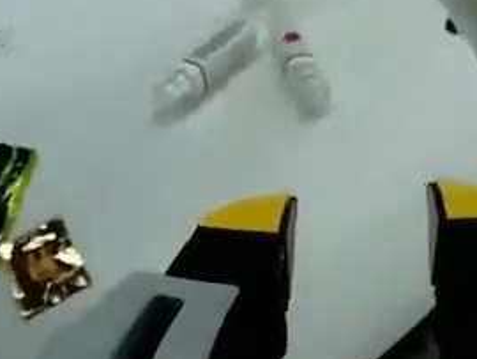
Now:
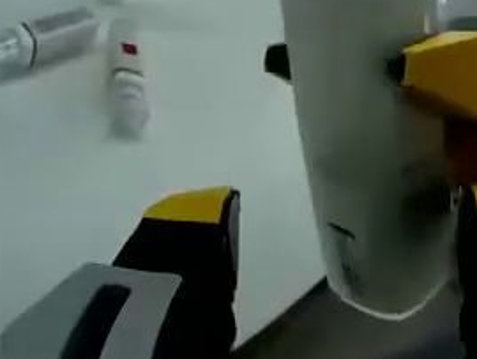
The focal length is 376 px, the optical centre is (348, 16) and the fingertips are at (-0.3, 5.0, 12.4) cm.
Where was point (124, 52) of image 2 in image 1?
[287, 42]
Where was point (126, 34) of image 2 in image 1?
[284, 25]
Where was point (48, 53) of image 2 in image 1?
[218, 72]
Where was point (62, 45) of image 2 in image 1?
[228, 60]
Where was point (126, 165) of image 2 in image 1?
[322, 139]
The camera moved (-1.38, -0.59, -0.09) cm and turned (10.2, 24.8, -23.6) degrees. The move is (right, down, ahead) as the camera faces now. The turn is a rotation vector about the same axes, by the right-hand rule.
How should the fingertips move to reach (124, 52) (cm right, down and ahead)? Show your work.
Same point in image 1: (287, 42)
Lens distortion: too large to triangulate
Estimated depth ≈ 27.8 cm
Right of the camera ≈ -19.0 cm
Down from the camera ≈ 3.0 cm
From the fingertips = (right, down, depth) − fingertips = (-19.0, 3.0, 27.8) − (-0.3, 5.0, 12.4) = (-18.7, -2.0, 15.4) cm
Between the fingers? no
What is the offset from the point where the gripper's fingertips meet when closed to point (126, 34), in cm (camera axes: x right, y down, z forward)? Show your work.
Same point in image 1: (284, 25)
Lens distortion: too large to triangulate
Estimated depth ≈ 30.0 cm
Right of the camera ≈ -20.2 cm
Down from the camera ≈ 1.6 cm
From the fingertips = (right, down, depth) − fingertips = (-20.2, 1.6, 30.0) − (-0.3, 5.0, 12.4) = (-19.9, -3.4, 17.6) cm
Between the fingers? no
